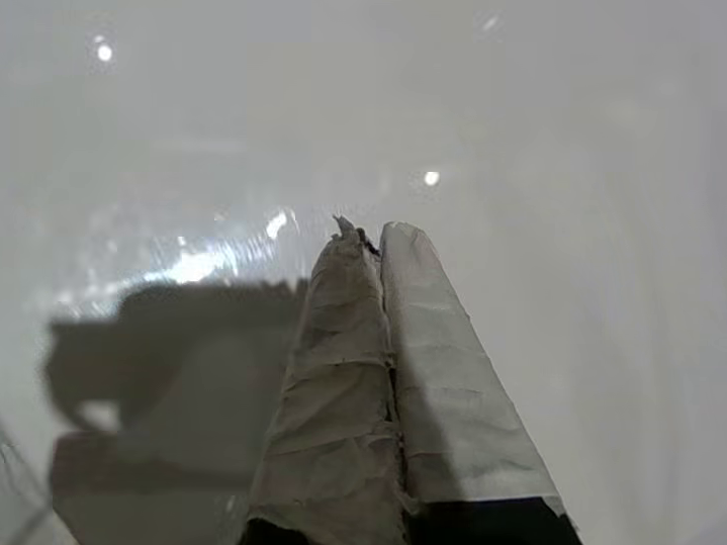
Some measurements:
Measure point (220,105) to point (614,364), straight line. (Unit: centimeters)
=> 17.1 centimeters
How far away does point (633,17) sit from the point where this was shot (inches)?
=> 10.4 inches
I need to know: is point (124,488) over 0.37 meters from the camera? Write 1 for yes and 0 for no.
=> 0
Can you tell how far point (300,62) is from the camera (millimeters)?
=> 225 millimeters
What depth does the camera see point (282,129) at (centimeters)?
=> 22.2 centimeters
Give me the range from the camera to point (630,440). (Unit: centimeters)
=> 25.4 centimeters
